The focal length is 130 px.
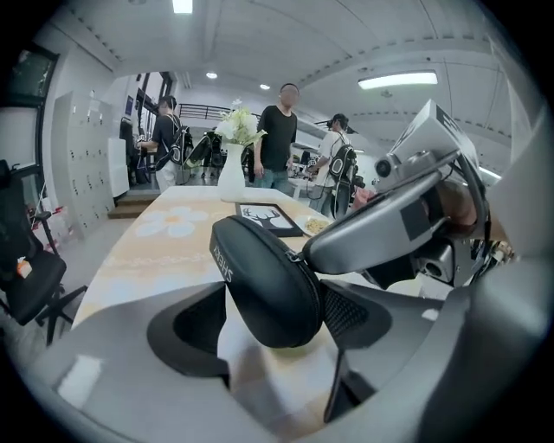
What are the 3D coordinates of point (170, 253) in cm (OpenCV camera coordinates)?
(-17.5, 5.7, 18.5)

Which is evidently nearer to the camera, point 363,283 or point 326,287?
point 326,287

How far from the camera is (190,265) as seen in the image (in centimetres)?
17.5

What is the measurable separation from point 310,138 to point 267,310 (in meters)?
3.421

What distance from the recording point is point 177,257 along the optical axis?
181 millimetres

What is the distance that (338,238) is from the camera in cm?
6.6

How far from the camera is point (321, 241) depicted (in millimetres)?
71

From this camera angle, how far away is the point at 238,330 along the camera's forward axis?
0.367ft

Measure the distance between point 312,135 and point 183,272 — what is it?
3.420 metres

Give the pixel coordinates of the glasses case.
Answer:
(265, 285)

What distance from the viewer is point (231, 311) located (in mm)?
130

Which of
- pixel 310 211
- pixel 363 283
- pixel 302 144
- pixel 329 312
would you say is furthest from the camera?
pixel 302 144

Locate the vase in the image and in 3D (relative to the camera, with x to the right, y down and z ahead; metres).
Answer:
(229, 177), at (-0.153, -0.145, 0.429)

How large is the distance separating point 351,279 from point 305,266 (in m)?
0.184

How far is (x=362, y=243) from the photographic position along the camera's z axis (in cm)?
6.1

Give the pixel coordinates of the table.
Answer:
[146,259]

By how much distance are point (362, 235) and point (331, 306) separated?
5.9cm

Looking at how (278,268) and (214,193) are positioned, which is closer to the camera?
(278,268)

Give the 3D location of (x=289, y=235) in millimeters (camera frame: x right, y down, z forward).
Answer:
(36, 38, 302)

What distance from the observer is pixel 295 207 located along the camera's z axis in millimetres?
530
